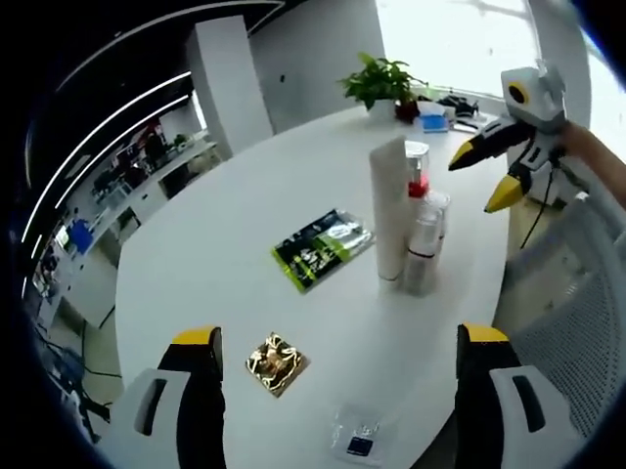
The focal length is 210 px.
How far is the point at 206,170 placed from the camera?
264.0 centimetres

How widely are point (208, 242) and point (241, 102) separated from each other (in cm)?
258.4

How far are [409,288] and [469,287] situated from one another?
0.089m

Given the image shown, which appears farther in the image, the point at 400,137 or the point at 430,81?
the point at 430,81

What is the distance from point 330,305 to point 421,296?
0.118m

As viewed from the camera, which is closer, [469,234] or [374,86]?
[469,234]

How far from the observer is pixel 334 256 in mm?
315

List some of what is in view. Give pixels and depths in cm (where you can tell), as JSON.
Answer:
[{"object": "green packet", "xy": [320, 246], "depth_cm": 33.4}, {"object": "clear sachet", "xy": [359, 436]}]

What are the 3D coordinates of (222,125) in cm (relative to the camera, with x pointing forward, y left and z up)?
(200.6, 137.5, 142.3)

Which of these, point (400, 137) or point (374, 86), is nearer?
point (400, 137)

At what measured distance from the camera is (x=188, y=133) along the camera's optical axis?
3.740 meters

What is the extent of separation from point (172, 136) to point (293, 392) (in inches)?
226.86

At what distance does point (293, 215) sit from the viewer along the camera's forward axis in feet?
1.376

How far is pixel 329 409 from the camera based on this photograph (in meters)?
0.163

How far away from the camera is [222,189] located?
2.083ft

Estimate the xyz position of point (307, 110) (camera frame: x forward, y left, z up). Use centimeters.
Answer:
(262.6, 38.4, 192.2)

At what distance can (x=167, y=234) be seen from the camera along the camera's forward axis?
0.506 meters

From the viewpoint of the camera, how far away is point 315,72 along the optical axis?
2.115 meters
